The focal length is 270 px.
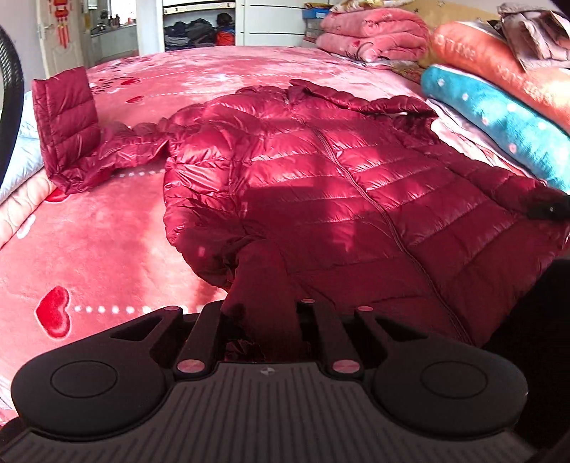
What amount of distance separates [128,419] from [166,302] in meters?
0.174

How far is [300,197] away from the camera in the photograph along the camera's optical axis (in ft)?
0.872

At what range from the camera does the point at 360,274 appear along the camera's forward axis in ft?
0.652

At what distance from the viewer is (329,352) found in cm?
6.5

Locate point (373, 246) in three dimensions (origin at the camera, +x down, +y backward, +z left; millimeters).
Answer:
(19, -220, -89)

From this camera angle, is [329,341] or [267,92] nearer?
[329,341]

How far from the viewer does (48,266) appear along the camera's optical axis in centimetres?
20.7

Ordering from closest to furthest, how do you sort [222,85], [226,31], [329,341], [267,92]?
[329,341] < [267,92] < [222,85] < [226,31]

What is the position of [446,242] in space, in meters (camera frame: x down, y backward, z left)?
(0.017, -0.211, -0.166)

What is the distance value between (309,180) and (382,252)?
0.383 ft

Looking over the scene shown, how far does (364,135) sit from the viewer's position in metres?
0.377

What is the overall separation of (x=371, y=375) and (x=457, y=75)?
34.74 inches

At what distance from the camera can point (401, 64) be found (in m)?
1.023

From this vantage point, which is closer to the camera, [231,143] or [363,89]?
[231,143]

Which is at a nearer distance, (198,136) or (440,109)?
(198,136)

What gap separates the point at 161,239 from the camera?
9.61 inches

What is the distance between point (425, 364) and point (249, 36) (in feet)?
8.698

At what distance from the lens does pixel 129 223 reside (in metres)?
0.258

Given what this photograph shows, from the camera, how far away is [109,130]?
1.108 feet

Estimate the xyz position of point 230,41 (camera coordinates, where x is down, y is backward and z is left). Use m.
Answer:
(-1.716, -2.021, 0.384)

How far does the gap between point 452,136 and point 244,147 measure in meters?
0.611

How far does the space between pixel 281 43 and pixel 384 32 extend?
1468mm

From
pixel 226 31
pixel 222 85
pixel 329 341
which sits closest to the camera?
pixel 329 341
